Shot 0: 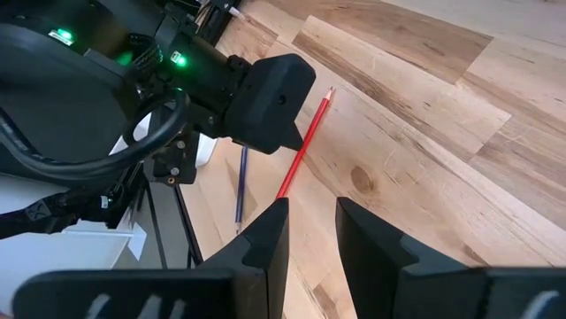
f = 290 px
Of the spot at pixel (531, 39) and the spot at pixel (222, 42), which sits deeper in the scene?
The spot at pixel (222, 42) is more distant.
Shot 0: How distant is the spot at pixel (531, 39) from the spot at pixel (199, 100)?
Around 9.3 inches, point to point.
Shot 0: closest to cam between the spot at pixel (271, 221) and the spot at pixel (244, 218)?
It looks like the spot at pixel (271, 221) is nearer.
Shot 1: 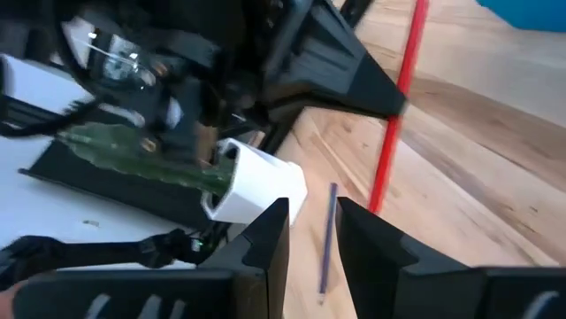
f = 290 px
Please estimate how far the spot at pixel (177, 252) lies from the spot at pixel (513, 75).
I'd say 31.0 inches.
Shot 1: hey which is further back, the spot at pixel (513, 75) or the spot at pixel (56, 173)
The spot at pixel (56, 173) is the more distant one.
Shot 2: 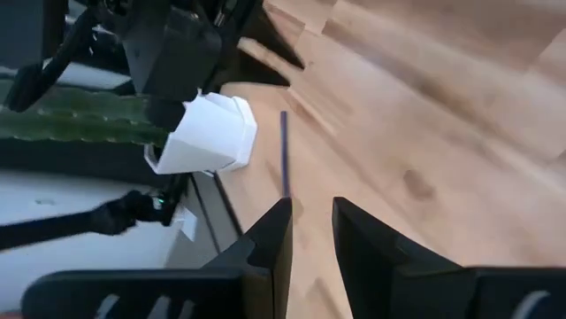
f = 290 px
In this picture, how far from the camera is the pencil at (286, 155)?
Somewhere near 15.9 inches.
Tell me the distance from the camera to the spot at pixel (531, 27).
7.8 inches, roughly.
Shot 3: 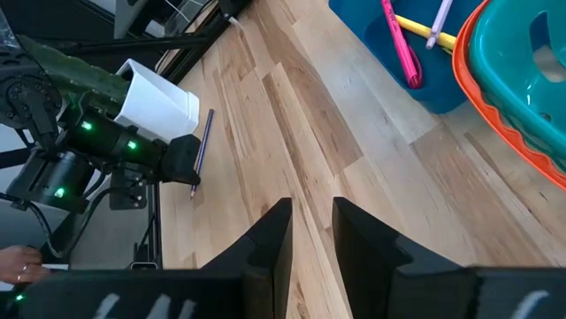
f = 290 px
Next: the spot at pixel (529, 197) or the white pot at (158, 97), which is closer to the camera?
It looks like the spot at pixel (529, 197) is nearer.
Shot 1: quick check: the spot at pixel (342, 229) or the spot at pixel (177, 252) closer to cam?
The spot at pixel (342, 229) is nearer.
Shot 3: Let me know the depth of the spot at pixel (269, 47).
19.8 inches from the camera.
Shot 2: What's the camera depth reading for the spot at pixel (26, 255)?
Depth: 104.4 inches.
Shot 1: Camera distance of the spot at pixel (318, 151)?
20.8 inches, roughly.
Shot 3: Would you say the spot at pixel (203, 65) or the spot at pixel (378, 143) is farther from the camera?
The spot at pixel (203, 65) is the more distant one.
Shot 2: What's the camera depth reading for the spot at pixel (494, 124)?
I'd say 8.3 inches.
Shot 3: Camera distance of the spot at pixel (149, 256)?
It's roughly 20.2 inches from the lens.
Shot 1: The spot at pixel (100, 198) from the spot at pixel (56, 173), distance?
It comes to 16.8 inches.
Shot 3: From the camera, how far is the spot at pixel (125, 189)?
Roughly 14.4 inches from the viewpoint.
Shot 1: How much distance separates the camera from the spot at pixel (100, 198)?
Approximately 109.5 inches.
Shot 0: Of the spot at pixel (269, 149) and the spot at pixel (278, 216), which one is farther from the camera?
That's the spot at pixel (269, 149).
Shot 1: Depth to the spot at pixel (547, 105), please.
About 9.9 inches from the camera.
